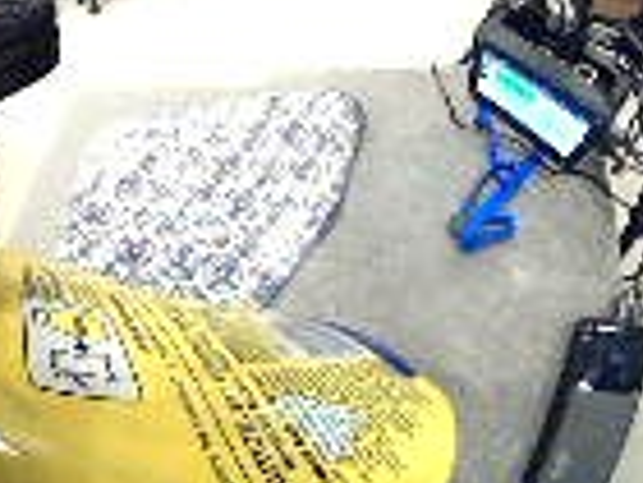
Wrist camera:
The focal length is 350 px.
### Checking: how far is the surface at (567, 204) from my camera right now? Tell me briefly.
27.4 centimetres, roughly.

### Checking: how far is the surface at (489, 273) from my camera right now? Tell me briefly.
28.8 centimetres, roughly.

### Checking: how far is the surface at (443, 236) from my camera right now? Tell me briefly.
31.0 centimetres, roughly.

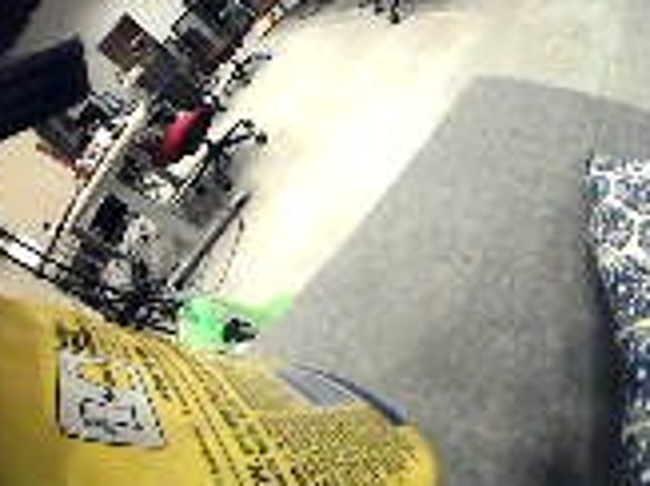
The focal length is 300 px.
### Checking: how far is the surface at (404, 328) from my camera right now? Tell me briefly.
23.3 centimetres, roughly.

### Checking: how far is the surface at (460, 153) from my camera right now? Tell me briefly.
27.3 centimetres, roughly.

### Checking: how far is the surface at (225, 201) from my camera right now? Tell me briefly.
193.7 centimetres, roughly.

